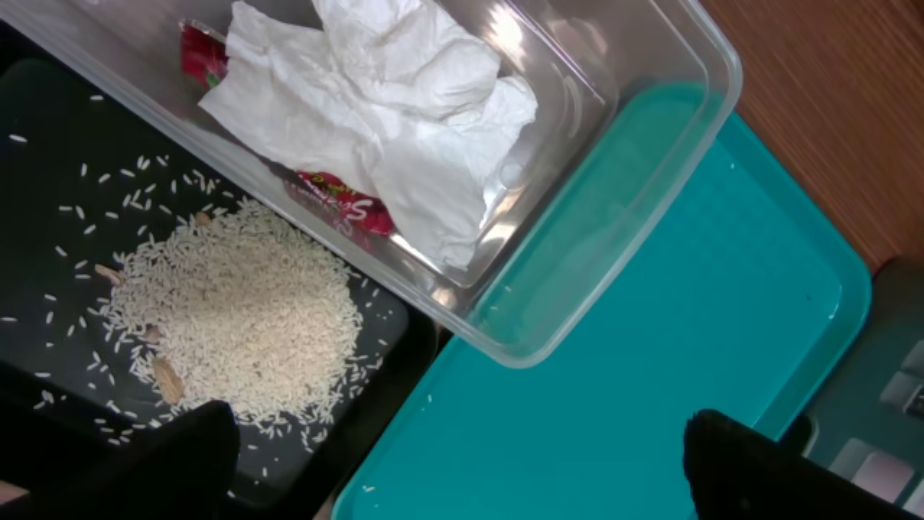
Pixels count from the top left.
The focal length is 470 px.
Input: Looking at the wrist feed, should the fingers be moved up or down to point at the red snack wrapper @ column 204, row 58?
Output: Go up to aim at the red snack wrapper @ column 204, row 58.
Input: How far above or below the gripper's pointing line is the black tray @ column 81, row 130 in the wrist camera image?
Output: The black tray is 1in up.
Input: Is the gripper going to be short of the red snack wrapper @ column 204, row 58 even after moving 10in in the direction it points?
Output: no
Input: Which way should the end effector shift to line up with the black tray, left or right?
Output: Looks like left.
